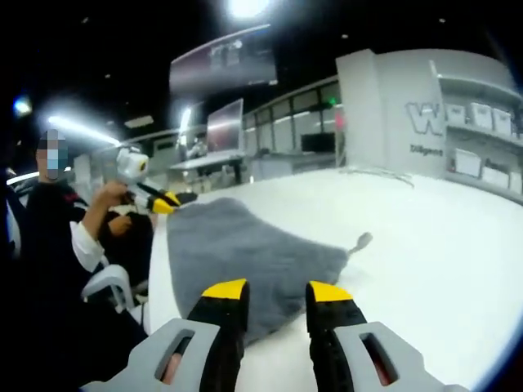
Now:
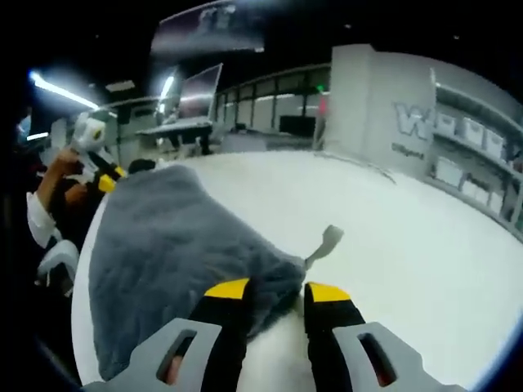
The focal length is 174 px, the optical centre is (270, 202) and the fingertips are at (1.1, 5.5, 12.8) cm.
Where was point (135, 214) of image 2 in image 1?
[200, 239]
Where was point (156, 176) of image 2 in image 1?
[209, 207]
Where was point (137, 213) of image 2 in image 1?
[202, 238]
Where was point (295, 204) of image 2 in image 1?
[330, 218]
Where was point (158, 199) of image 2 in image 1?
[218, 225]
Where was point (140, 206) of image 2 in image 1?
[202, 232]
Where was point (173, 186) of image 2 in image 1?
[229, 214]
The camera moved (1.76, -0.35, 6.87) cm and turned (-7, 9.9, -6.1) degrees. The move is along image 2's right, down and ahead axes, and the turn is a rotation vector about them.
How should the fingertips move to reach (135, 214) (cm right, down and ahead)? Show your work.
Same point in image 1: (200, 239)
Lens distortion: too large to triangulate
Estimated depth ~ 15.8 cm
Right of the camera ~ -16.0 cm
Down from the camera ~ 1.4 cm
Offset = (right, down, depth) - fingertips = (-16.0, 1.4, 15.8) - (1.1, 5.5, 12.8) = (-17.1, -4.1, 3.0) cm
If I closed now, would that point be between the fingertips? no
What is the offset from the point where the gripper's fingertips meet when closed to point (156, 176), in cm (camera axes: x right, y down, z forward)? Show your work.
Same point in image 1: (209, 207)
Lens distortion: too large to triangulate
Estimated depth ~ 25.0 cm
Right of the camera ~ -19.8 cm
Down from the camera ~ -4.4 cm
Offset = (right, down, depth) - fingertips = (-19.8, -4.4, 25.0) - (1.1, 5.5, 12.8) = (-20.9, -9.9, 12.2) cm
If I closed now, would that point be between the fingertips? no
